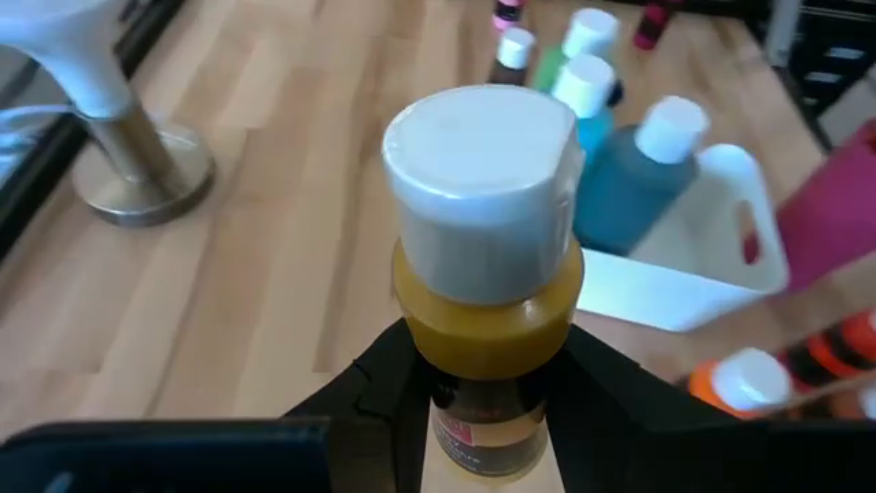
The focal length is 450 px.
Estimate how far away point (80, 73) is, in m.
0.258
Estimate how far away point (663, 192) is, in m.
0.232
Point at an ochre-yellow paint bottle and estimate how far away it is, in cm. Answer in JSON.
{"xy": [482, 314], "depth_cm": 6.5}
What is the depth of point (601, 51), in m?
0.257
